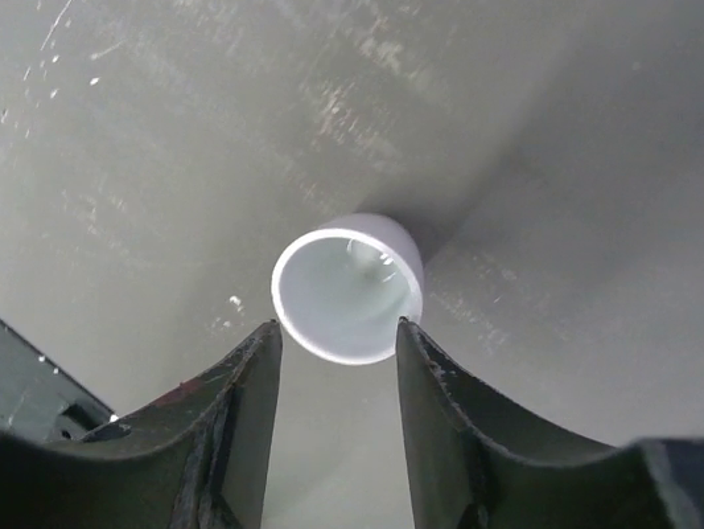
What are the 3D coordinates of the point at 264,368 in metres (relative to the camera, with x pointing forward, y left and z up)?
(0.117, 0.020, -0.023)

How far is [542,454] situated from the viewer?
0.06m

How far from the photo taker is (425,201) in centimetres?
17.3

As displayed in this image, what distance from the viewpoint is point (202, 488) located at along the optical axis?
65 mm

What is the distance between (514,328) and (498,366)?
1.7 centimetres

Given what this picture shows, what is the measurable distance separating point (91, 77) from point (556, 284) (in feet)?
0.61

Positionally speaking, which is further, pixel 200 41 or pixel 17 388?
pixel 17 388

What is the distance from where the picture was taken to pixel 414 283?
0.15 metres

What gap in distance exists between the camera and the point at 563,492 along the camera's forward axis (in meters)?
0.04

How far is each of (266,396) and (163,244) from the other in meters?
0.12

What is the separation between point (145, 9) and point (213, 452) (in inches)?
6.51

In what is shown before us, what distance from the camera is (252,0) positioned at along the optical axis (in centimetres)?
16.5

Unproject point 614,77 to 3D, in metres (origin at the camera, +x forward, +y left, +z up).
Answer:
(0.141, -0.072, 0.051)

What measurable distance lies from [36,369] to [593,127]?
29.5cm

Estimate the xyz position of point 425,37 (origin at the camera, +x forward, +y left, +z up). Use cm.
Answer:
(15.3, -2.2, 6.7)

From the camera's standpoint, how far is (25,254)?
0.25 m

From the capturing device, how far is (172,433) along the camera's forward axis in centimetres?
7.4

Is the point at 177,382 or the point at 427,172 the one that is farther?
the point at 177,382

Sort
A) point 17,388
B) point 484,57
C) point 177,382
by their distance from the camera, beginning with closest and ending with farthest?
point 484,57, point 177,382, point 17,388

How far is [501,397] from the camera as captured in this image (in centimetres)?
9.3

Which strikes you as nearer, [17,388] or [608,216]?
[608,216]

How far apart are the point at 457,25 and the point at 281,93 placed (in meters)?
0.06

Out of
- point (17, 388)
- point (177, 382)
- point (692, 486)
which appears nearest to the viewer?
point (692, 486)
